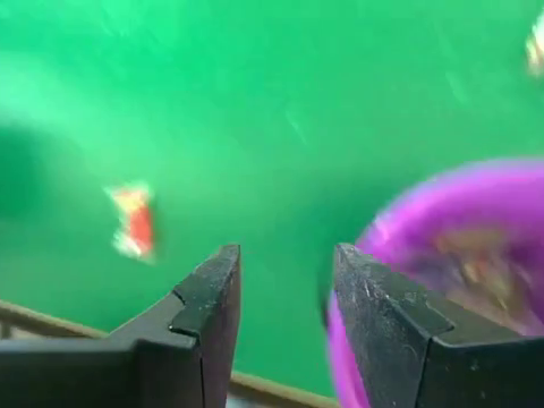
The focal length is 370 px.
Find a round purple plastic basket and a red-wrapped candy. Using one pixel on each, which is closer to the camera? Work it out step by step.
Round purple plastic basket: at (491, 266), depth ≈ 25.1 cm
Red-wrapped candy: at (134, 221), depth ≈ 34.9 cm
Compare the depths: 25.1 < 34.9
Closer to the camera: round purple plastic basket
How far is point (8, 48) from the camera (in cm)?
39.3
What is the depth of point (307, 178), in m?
0.31
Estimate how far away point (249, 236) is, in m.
0.33
